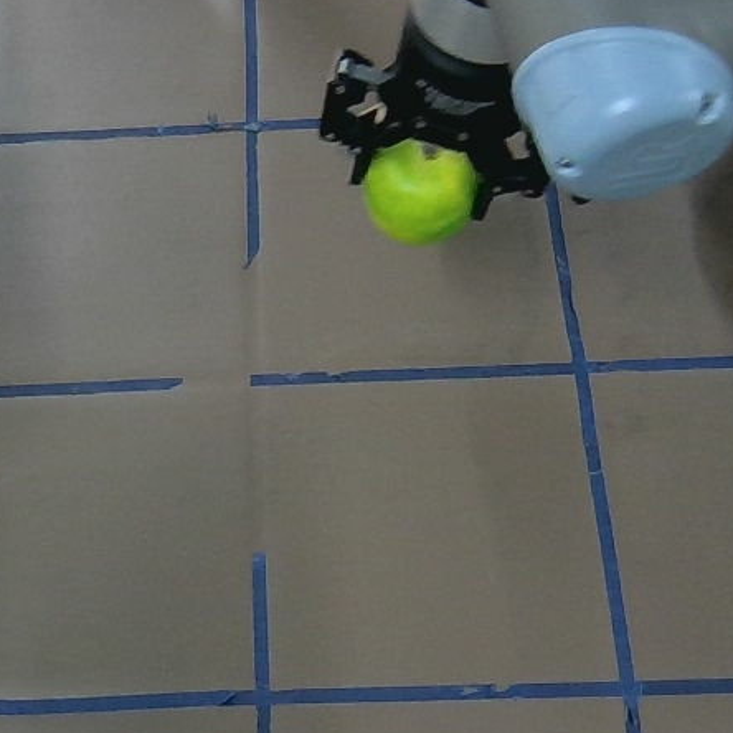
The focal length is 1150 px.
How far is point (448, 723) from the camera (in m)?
0.771
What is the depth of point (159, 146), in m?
0.982
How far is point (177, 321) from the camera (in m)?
0.909
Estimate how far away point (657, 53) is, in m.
0.425
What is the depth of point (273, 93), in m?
0.993
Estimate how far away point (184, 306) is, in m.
0.914
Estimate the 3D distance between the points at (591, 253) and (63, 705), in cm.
53.0
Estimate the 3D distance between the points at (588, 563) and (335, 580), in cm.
17.8
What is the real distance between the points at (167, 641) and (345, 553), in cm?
14.1
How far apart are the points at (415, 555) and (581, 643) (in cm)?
12.7
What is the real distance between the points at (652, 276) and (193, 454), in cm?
38.6
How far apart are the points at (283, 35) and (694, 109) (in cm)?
64.7
